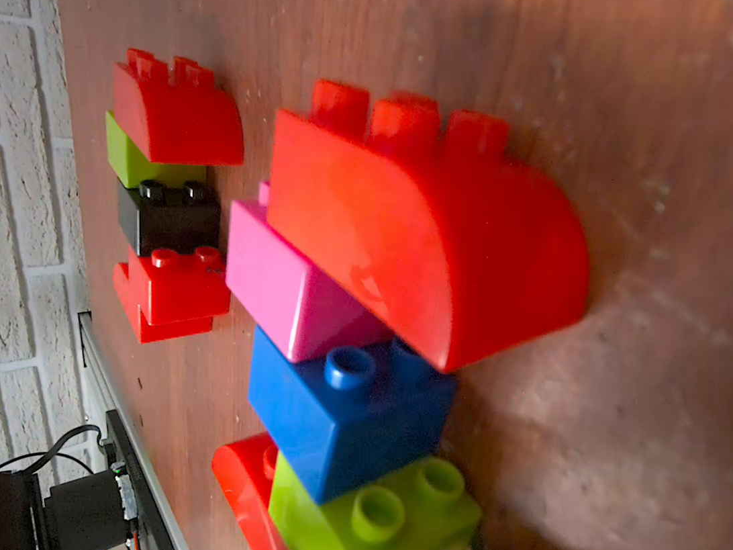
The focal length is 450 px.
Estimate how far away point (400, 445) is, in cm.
9.0
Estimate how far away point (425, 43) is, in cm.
8.4
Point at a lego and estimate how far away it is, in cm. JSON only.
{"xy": [372, 545], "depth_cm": 8.1}
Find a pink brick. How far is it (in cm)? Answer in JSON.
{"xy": [301, 307], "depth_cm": 8.2}
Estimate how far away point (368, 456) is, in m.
0.086
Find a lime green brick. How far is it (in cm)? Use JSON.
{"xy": [122, 145], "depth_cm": 16.6}
